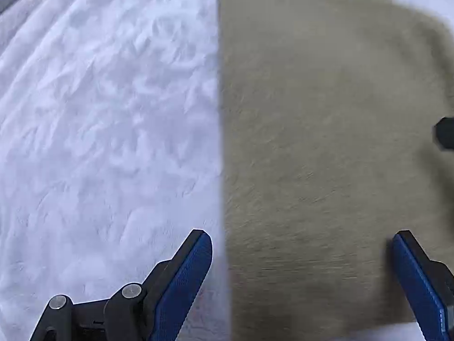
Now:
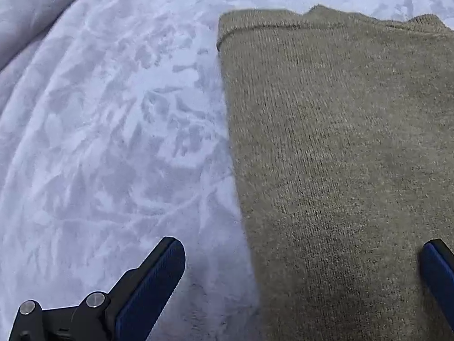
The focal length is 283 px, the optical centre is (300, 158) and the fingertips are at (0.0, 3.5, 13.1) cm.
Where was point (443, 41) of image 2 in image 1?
[389, 7]
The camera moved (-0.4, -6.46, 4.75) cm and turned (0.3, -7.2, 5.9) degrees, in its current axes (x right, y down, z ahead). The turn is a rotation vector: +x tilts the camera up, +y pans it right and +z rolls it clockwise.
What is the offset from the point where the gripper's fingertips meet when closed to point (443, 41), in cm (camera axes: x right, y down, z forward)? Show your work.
In image 1: (389, 7)
Lens distortion: too large to triangulate
Depth by eye: about 16.8 cm
Right of the camera: about 10.0 cm
Down from the camera: about -8.2 cm
From the fingertips = (right, down, depth) - fingertips = (10.0, -8.2, 16.8) - (0.0, 3.5, 13.1) = (10.0, -11.7, 3.7) cm
Would closing now pinch that exact spot? no
